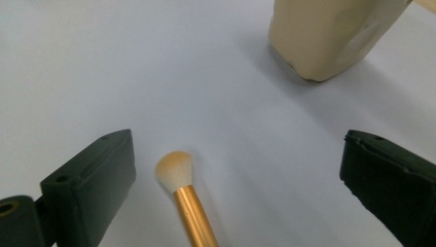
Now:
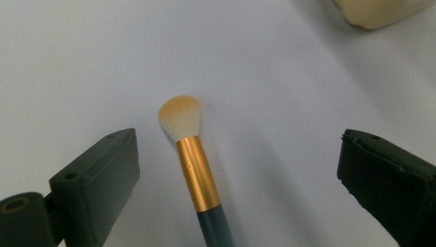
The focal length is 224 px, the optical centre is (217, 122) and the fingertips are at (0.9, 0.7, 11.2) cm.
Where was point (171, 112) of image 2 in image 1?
[166, 166]
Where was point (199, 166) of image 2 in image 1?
[196, 213]
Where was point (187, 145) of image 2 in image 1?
[183, 194]
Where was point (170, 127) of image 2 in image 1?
[166, 179]
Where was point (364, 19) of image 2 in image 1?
[313, 73]
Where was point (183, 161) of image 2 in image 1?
[180, 209]
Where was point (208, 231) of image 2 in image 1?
out of view
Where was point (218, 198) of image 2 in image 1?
[216, 242]
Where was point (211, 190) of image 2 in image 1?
[209, 236]
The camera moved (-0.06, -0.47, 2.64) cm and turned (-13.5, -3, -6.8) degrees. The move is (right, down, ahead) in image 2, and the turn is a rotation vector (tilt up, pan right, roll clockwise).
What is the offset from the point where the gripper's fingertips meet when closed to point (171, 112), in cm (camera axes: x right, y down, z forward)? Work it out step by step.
In image 1: (166, 166)
Lens distortion: small
With the camera's turn undone = (166, 166) rotated by (13.5, 3, 6.8) degrees = (177, 107)
Shift in x = 177 - 171 = 6 px, too small to triangulate
Estimated depth ≈ 14.5 cm
Right of the camera = (x - centre x) · depth / focal length = (171 - 217) · 14.5 / 224 = -3.0 cm
Down from the camera = (y - centre y) · depth / focal length = (112 - 122) · 14.5 / 224 = -0.6 cm
From the fingertips = (right, down, depth) - fingertips = (-3.0, -0.6, 14.5) - (0.9, 0.7, 11.2) = (-3.9, -1.3, 3.3) cm
Between the fingers? no
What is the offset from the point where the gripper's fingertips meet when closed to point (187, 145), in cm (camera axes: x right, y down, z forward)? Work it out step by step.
In image 1: (183, 194)
Lens distortion: small
With the camera's turn undone = (183, 194) rotated by (13.5, 3, 6.8) degrees = (191, 135)
Shift in y = 135 - 145 = -10 px
Pixels from centre = 135 - 122 = 13 px
Depth = (focal length · move down - pixels from centre · move ahead) / shift = (224 · (-0.47) - 13 · 2.64) / (-10) = (-105.28 - 34.32) / (-10) = -139.6 / (-10) = 14.0 cm
Right of the camera = (x - centre x) · depth / focal length = (187 - 217) · 14.0 / 224 = -1.9 cm
Down from the camera = (y - centre y) · depth / focal length = (145 - 122) · 14.0 / 224 = 1.4 cm
From the fingertips = (right, down, depth) - fingertips = (-1.9, 1.4, 14.0) - (0.9, 0.7, 11.2) = (-2.8, 0.7, 2.8) cm
Between the fingers? no
